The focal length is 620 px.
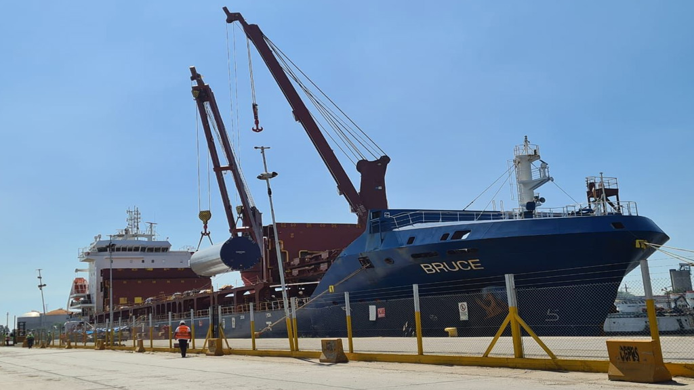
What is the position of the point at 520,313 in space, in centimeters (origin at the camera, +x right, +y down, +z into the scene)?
(507, 347, 1795)

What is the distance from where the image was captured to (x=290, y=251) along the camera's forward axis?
109ft

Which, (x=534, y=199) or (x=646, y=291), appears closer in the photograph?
(x=646, y=291)

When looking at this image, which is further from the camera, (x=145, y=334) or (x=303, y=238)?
(x=145, y=334)

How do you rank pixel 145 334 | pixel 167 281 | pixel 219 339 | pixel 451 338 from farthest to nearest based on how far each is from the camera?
pixel 167 281 → pixel 145 334 → pixel 219 339 → pixel 451 338

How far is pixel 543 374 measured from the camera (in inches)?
418

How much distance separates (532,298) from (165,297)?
3545 centimetres

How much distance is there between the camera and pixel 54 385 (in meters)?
12.8

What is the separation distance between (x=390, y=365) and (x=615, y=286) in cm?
827

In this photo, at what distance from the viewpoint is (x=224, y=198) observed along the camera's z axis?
4328cm

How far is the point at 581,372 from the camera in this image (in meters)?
10.6

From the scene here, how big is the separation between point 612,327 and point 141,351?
19177 millimetres

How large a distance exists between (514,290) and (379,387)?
11.4ft

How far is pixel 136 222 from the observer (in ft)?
220

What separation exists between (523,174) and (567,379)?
16.4 m

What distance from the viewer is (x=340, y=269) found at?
2569 cm

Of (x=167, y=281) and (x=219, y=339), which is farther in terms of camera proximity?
(x=167, y=281)

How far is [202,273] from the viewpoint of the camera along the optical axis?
3631 centimetres

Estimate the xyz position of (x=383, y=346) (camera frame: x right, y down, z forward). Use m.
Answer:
(0.99, 4.07, 16.52)

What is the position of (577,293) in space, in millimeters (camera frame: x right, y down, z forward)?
(6460, 2760, 17219)

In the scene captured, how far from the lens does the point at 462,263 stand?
20969 millimetres

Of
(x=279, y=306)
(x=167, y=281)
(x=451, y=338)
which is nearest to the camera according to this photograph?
(x=451, y=338)

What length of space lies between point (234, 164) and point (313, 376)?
1285 inches
